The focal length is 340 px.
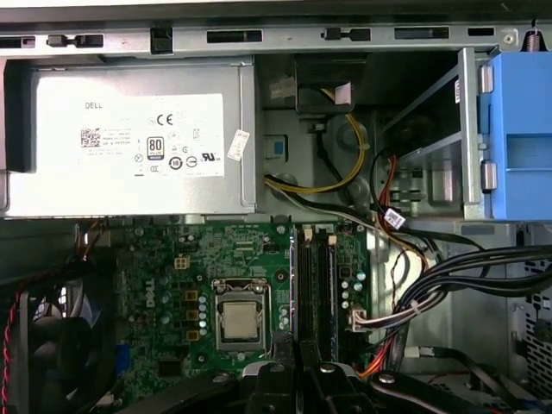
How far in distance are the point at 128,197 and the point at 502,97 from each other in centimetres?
19.0

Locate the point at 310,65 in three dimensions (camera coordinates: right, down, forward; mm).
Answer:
(18, -74, 175)

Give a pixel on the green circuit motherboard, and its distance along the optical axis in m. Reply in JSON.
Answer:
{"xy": [173, 260], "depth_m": 0.316}

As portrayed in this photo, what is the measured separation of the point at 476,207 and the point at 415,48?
0.085 meters

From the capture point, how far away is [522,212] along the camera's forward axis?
0.160 m

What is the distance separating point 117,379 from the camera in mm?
310

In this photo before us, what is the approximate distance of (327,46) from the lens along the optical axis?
16.6 cm

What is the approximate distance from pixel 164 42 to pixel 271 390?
0.161 meters

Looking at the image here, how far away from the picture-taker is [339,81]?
17.7 cm

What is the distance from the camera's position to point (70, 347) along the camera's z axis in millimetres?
212

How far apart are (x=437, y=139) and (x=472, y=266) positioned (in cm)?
9.2

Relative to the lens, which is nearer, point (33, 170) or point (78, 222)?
point (33, 170)

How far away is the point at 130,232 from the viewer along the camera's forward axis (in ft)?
1.041

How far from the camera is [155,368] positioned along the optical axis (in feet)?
1.031

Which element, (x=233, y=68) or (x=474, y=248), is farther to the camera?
(x=474, y=248)

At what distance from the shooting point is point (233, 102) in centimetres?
17.5

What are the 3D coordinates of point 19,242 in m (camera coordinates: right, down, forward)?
(-0.149, 0.019, 0.198)

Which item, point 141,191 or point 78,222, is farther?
point 78,222
